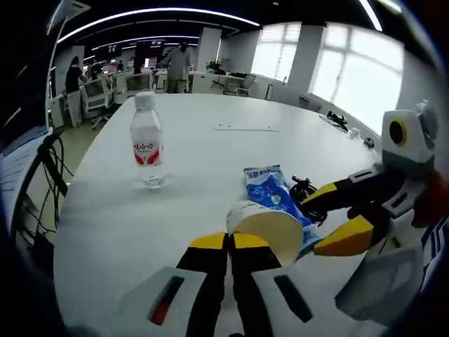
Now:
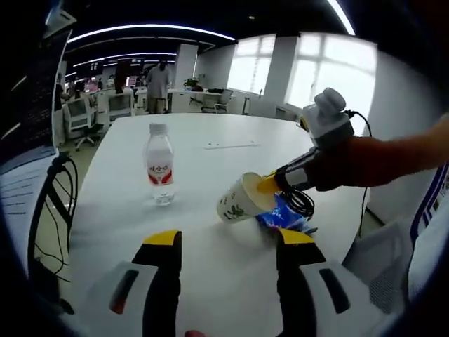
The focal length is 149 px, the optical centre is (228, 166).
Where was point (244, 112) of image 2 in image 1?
[266, 98]
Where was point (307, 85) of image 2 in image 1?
[332, 76]
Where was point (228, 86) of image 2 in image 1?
[252, 71]
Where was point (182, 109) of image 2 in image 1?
[202, 92]
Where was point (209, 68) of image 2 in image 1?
[233, 52]
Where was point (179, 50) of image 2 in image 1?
[201, 34]
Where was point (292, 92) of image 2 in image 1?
[316, 82]
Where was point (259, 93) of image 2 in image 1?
[283, 80]
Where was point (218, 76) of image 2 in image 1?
[242, 61]
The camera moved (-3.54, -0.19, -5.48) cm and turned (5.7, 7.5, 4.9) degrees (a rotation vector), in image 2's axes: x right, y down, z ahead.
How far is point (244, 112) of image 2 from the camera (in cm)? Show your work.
In image 1: (266, 98)
Lens distortion: too large to triangulate
Depth ≈ 343.4 cm
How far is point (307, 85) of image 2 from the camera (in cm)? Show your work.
In image 1: (332, 76)
Lens distortion: too large to triangulate
Depth ≈ 225.5 cm
